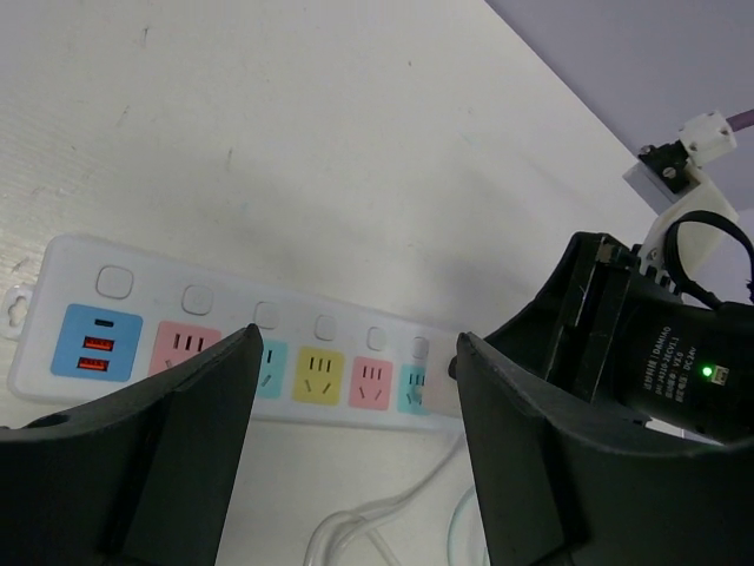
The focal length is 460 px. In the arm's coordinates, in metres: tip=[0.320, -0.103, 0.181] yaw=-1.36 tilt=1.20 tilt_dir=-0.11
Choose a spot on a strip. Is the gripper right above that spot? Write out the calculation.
Strip: at (131, 296)
Spot straight below the gripper: (193, 358)
Error right in the image ≈ -0.043 m
Error up in the image ≈ 0.028 m
Image right, in the arm's axes = (cos(yaw), sin(yaw)) = (cos(-1.36), sin(-1.36)) = (0.209, -0.978)
Image up, in the arm's axes = (-sin(yaw), cos(yaw)) = (0.978, 0.209)
Move = error right * image right + error up * image up = -0.043 * (0.209, -0.978) + 0.028 * (0.978, 0.209) = (0.018, 0.048) m
Target = tip + move = (0.320, -0.103) + (0.018, 0.048) = (0.338, -0.055) m
Distance to move = sqrt(0.018^2 + 0.048^2) = 0.051 m
Lined up (within 0.02 m)? 0.051 >= 0.02, so no
